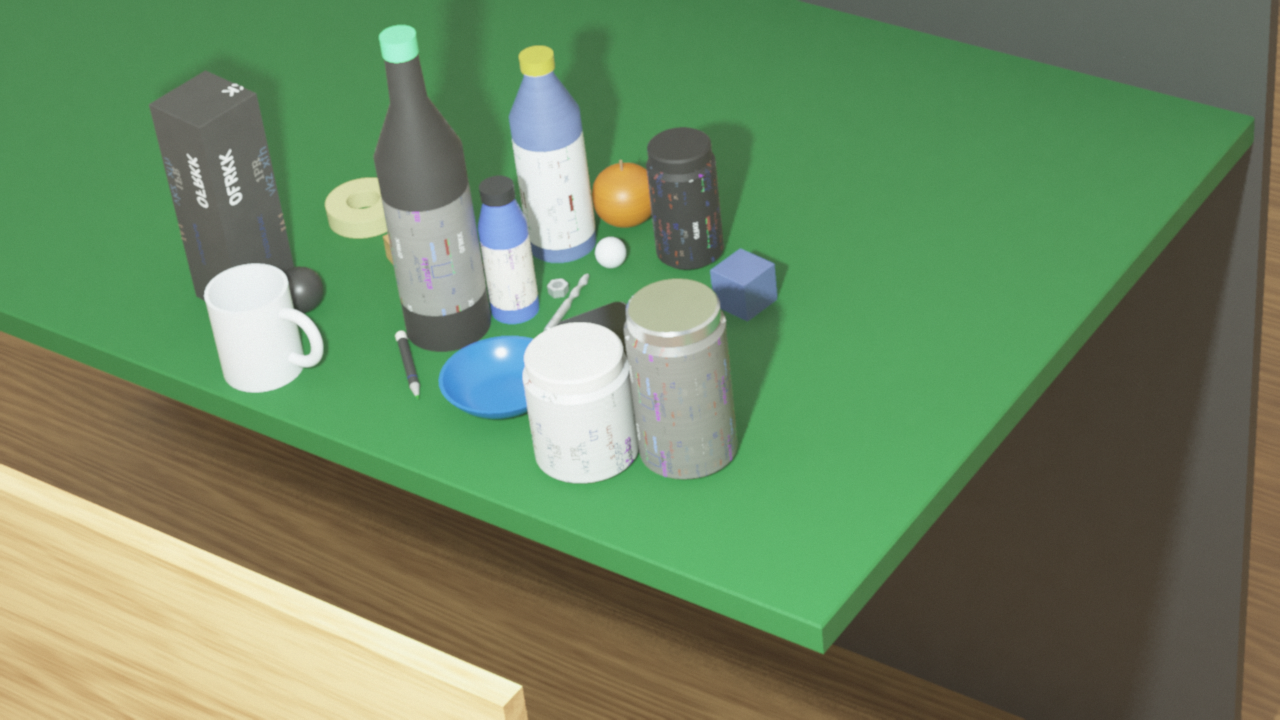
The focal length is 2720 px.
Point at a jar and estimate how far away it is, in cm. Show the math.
Pixel: (680, 379)
Edge pixels: (669, 280), (694, 478)
Apparent size = √((694 − 669)² + (478 − 280)²) = 200 px
Actual size ≈ 16.4 cm
Distance from the camera = focal length × actual size ÷ apparent size = 2720 × 16.4 ÷ 200 = 223.0 cm
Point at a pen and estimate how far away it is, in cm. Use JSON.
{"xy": [408, 363], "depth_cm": 236.5}
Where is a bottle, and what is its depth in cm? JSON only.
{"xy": [506, 252], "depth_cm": 236.4}
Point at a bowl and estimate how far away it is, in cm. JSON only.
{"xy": [488, 378], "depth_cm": 234.6}
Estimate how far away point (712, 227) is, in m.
2.425
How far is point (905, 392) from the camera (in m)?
2.282
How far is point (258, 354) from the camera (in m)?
2.345
